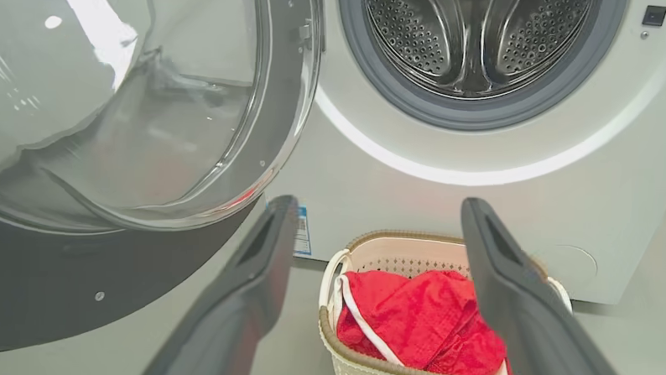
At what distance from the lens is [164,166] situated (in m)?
0.32

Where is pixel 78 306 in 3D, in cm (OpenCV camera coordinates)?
(-17.4, 8.2, 31.4)

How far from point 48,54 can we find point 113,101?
0.150 feet

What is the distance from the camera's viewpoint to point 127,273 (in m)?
0.34

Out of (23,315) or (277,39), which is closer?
(23,315)

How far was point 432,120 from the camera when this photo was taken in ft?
1.73

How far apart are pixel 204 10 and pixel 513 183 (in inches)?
16.44

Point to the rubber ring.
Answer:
[488, 117]

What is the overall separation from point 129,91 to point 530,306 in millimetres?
272

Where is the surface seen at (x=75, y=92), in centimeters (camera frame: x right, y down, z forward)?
(-14.0, -5.2, 23.6)

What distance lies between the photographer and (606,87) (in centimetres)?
43.2

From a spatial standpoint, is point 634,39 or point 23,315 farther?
point 634,39

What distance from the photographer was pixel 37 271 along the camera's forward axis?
28.1 cm

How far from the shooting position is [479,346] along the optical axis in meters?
0.50

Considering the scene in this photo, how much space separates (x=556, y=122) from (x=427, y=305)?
0.28m

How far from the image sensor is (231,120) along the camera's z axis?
37.3 centimetres

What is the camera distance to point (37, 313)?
289mm

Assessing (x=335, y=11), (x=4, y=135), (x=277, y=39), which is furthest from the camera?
(x=335, y=11)
